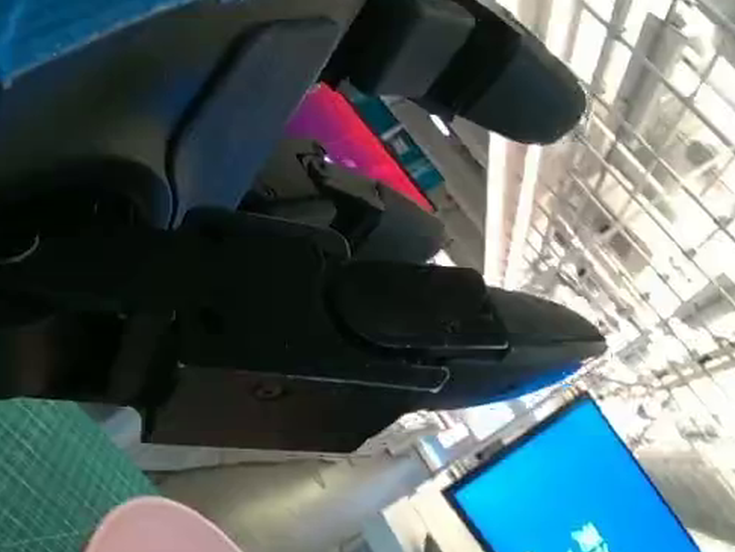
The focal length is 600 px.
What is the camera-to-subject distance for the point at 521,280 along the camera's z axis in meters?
5.112

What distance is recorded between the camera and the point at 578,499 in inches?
43.97

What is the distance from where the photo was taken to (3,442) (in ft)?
1.153

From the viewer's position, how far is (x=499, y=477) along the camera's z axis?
3.646 feet

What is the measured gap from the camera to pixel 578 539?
1.105 metres

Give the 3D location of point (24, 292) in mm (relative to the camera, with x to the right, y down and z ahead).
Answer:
(-33, 2, 56)

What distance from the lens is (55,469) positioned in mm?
382

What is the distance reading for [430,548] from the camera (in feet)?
3.851

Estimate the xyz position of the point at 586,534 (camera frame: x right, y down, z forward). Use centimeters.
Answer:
(40.8, 48.4, 110.6)

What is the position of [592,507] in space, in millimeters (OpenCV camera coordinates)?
(422, 435, 1116)

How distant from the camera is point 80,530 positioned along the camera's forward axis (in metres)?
0.369

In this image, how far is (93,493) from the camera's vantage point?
0.404m
